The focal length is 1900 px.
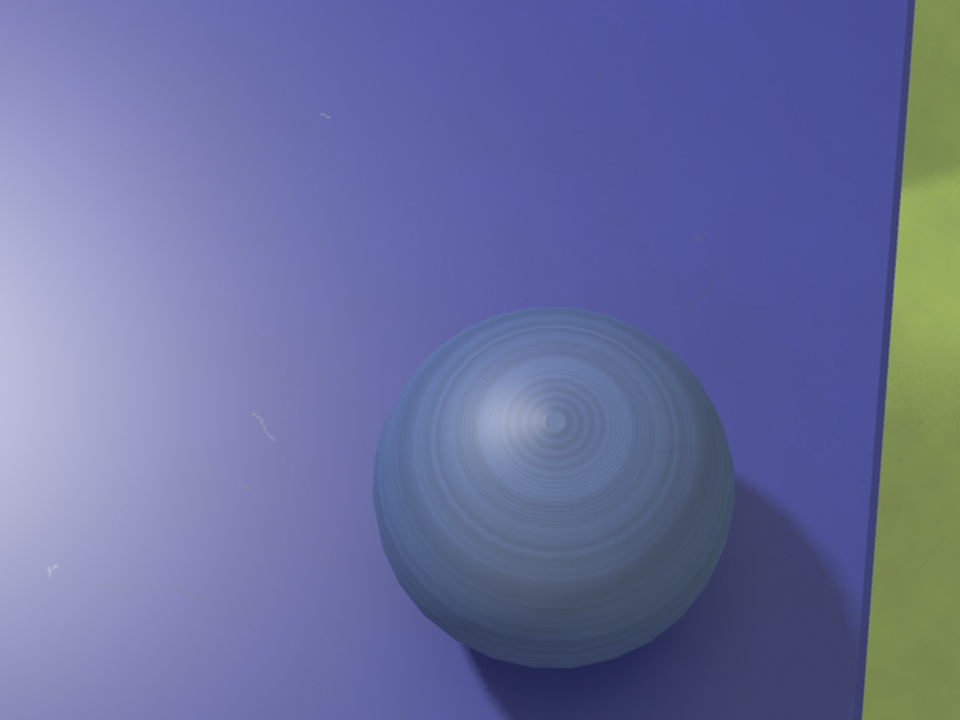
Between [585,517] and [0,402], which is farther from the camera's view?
[0,402]

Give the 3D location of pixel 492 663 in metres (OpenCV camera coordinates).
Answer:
(0.002, 0.060, 0.374)

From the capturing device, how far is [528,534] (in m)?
0.320

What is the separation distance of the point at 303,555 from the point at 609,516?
0.086 m

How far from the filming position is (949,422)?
47.02 inches

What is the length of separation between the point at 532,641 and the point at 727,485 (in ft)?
0.146

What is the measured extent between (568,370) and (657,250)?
8.8cm

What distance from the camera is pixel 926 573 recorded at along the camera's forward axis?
1157 millimetres

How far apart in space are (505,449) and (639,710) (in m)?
0.076

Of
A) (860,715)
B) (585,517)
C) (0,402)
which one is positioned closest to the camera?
(585,517)

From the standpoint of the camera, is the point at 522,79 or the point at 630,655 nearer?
the point at 630,655

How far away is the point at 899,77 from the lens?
1.389 ft

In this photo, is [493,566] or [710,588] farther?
[710,588]

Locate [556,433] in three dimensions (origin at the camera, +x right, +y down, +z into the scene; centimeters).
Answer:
(1.3, 1.2, 32.1)

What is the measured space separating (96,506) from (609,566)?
12.0 centimetres

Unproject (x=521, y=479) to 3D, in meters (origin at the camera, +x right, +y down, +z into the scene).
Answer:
(0.007, 0.020, 0.320)

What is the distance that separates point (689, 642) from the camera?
14.75 inches

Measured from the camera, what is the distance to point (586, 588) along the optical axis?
323 mm

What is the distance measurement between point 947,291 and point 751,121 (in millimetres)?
845

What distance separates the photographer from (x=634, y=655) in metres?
0.374

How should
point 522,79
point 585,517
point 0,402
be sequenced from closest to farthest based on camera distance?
point 585,517, point 0,402, point 522,79

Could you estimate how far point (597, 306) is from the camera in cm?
40.3

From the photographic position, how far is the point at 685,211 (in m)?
0.411
